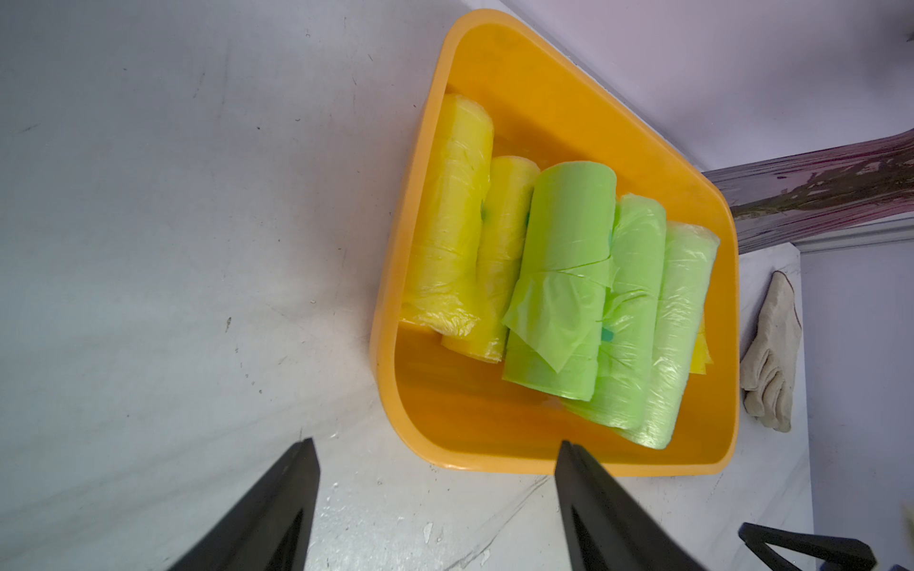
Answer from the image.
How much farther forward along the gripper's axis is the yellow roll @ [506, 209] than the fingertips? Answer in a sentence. The along-axis distance from the fingertips to the yellow roll @ [506, 209] works out to 14.7 cm.
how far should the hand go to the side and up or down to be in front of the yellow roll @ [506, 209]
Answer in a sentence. The end effector points straight at the yellow roll @ [506, 209] after shifting 3.6 cm right and 3.2 cm up.
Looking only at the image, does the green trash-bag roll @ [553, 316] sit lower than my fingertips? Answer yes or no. No.
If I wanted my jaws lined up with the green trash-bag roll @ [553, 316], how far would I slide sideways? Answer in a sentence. The left-right offset of the green trash-bag roll @ [553, 316] with respect to the end effector is 5.4 cm right.
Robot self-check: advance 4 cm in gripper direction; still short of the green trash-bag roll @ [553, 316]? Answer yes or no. Yes
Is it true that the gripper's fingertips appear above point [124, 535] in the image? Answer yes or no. Yes.
